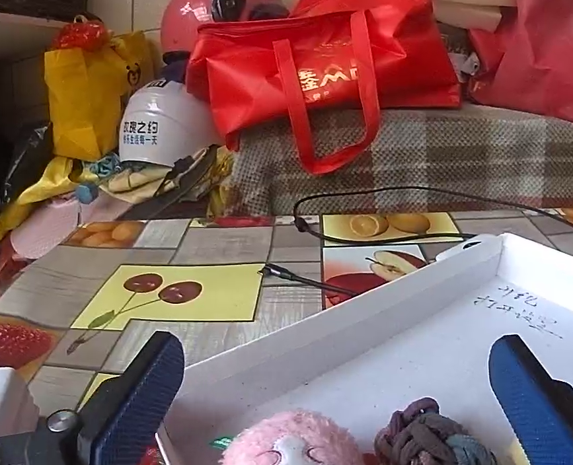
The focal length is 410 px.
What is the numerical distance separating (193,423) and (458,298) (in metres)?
0.211

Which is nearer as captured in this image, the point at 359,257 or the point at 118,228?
the point at 359,257

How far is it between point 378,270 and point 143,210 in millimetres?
424

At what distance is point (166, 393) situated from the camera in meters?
0.099

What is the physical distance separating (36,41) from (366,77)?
72.0cm

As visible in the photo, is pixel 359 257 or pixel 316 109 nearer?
pixel 359 257

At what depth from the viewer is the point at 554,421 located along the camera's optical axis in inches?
2.51

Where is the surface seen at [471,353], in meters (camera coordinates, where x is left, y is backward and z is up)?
(-0.116, -0.232, -0.078)

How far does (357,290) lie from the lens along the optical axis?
13.47 inches

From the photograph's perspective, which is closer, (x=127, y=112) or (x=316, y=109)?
(x=316, y=109)

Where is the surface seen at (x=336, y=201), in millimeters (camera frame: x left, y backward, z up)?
(-73, -601, 46)

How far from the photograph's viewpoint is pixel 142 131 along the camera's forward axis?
2.236ft

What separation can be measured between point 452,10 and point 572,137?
12.08 inches

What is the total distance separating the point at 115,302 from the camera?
336 mm

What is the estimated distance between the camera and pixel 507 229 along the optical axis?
1.407 ft

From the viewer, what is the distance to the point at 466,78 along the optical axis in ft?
2.222

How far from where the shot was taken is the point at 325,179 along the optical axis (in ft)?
1.971
